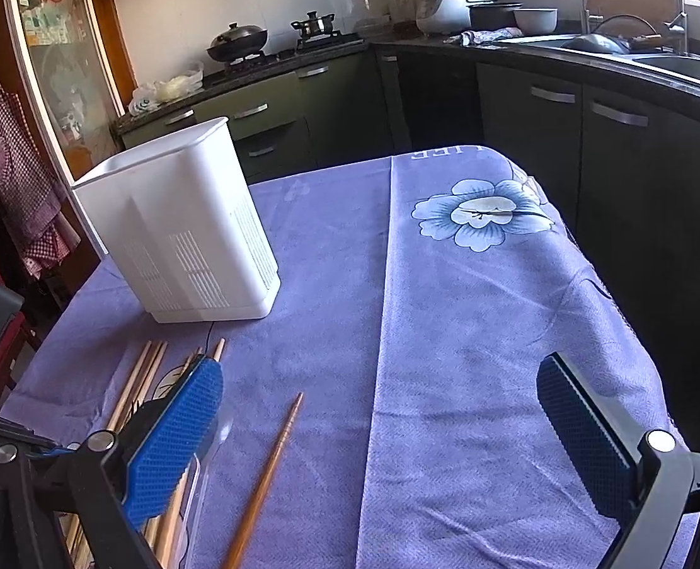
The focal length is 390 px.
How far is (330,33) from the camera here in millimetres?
1726

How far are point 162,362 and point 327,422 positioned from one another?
16.9cm

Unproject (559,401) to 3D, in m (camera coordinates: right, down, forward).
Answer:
(0.057, 0.034, 0.093)

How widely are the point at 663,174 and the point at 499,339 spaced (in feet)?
1.655

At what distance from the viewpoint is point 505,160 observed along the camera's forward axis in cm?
45.4

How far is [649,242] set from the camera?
1.794 feet

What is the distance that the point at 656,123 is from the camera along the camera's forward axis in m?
0.429

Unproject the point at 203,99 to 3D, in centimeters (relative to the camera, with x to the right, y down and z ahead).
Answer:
(-67.1, -81.0, 150.5)

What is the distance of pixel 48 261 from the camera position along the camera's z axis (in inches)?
46.39

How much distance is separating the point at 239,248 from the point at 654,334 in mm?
766

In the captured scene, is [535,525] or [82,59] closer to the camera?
[535,525]

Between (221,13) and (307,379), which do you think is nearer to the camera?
(307,379)

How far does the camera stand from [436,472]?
188mm

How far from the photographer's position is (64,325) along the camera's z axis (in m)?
0.400

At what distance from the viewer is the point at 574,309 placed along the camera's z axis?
241 mm

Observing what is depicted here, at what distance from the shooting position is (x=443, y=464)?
0.192 meters

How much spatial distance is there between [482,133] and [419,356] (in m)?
0.964

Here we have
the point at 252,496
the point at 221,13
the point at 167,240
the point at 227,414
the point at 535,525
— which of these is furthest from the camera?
the point at 221,13

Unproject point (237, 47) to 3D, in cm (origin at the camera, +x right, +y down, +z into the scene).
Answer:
(-57.0, -113.9, 158.5)

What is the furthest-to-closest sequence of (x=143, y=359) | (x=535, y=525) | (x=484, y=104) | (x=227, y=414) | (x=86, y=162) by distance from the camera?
(x=86, y=162) → (x=484, y=104) → (x=143, y=359) → (x=227, y=414) → (x=535, y=525)

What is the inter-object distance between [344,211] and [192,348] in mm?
227

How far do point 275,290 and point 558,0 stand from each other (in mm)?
1511

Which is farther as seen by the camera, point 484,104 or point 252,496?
point 484,104
